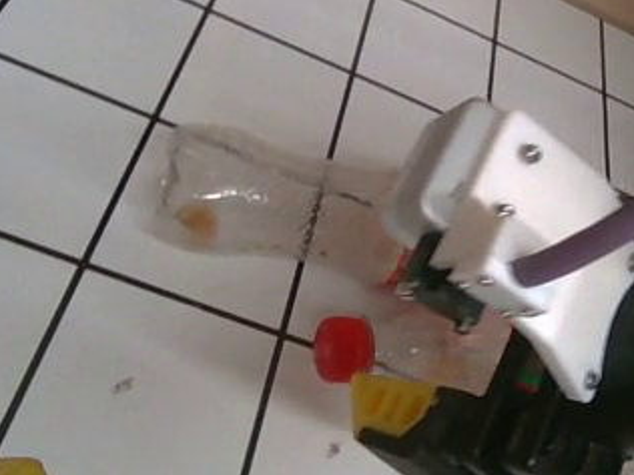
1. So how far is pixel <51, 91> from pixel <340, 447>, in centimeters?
23.7 cm
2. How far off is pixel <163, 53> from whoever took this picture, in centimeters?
47.1 cm
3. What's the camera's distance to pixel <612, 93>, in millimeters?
612 mm
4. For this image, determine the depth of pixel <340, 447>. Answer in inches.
14.8 in
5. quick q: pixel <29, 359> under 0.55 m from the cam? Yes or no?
Yes
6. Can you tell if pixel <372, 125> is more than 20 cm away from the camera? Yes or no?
Yes
